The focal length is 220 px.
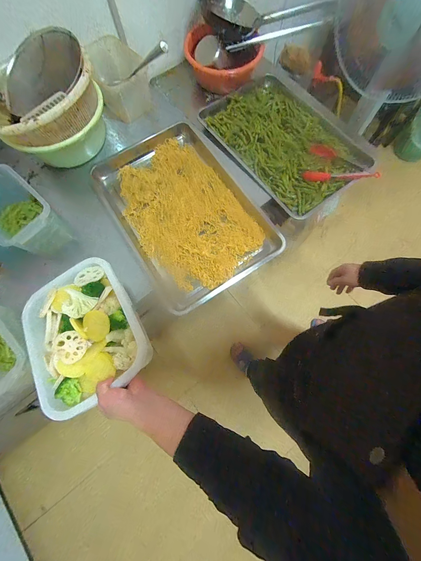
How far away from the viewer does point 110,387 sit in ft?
1.388

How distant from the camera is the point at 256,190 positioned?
0.721 m

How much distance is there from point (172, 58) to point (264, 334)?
4.799ft

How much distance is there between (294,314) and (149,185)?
113.2cm

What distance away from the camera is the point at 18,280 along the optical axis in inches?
26.30

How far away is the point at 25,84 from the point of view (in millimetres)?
625

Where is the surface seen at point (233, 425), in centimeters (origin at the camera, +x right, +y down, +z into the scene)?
(12.1, 76.8, 116.9)

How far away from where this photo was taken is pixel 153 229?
27.17 inches

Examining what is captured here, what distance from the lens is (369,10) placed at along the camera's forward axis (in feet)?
2.615

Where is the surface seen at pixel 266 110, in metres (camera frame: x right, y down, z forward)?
(0.215, -0.646, 0.838)

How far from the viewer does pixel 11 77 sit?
601 millimetres

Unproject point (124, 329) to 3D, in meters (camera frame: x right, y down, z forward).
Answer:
(-0.192, 0.109, 0.491)

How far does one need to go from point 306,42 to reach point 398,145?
2.911ft

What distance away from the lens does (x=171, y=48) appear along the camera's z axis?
2.926 ft

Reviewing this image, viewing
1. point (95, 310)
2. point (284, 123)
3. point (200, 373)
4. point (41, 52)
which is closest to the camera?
point (95, 310)

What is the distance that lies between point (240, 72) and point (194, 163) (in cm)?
39.4

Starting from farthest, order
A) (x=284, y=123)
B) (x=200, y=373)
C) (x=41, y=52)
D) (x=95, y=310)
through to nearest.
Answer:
(x=200, y=373) > (x=284, y=123) > (x=41, y=52) > (x=95, y=310)

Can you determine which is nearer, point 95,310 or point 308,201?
point 95,310

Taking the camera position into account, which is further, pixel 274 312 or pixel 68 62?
pixel 274 312

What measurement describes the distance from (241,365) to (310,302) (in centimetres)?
58.8

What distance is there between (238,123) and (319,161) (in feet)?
1.114

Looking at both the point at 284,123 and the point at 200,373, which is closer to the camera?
the point at 284,123

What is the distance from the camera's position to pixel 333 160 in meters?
0.743
